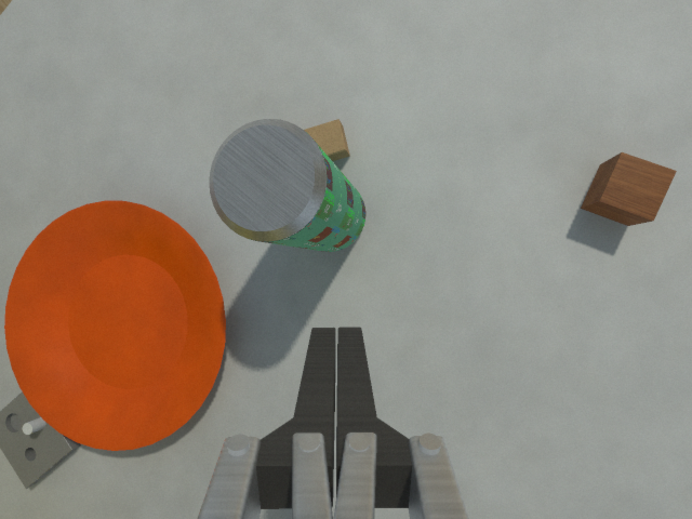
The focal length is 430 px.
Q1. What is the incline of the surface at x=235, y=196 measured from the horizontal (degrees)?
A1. 0

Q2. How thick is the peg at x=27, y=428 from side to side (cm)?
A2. 1

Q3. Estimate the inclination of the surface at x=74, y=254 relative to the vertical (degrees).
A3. 64

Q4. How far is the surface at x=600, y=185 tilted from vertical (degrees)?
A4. 0

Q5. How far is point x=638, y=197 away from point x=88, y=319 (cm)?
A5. 40

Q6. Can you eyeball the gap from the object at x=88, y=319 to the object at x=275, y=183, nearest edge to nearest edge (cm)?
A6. 6

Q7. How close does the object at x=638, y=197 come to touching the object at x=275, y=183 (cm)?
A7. 14

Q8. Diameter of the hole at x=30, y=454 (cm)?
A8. 1

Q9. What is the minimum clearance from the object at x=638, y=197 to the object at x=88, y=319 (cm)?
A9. 25

